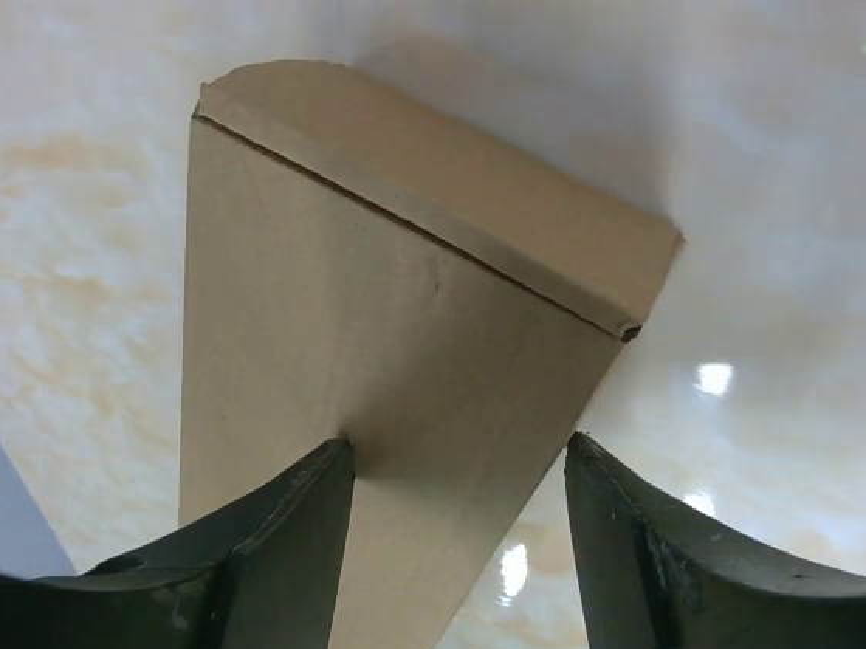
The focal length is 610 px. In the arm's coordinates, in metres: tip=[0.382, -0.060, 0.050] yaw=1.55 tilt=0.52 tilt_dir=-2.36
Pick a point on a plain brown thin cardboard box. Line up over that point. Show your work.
Plain brown thin cardboard box: at (408, 290)
Where the gripper would land: (456, 450)
Offset right in the picture ~ -0.004 m
Offset up in the picture ~ 0.046 m
Picture right, in the arm's axes = (cos(yaw), sin(yaw)) = (cos(1.55), sin(1.55)) = (0.021, 1.000)
Picture up, in the arm's axes = (-sin(yaw), cos(yaw)) = (-1.000, 0.021)
Move = offset right * picture right + offset up * picture up = -0.004 * (0.021, 1.000) + 0.046 * (-1.000, 0.021) = (-0.046, -0.003) m
Goal = tip + move = (0.382, -0.060) + (-0.046, -0.003) = (0.336, -0.063) m
Distance to move = sqrt((-0.046)**2 + (-0.003)**2) = 0.046 m
Lined up to begin with (within 0.02 m)? 0.046 >= 0.02, so no
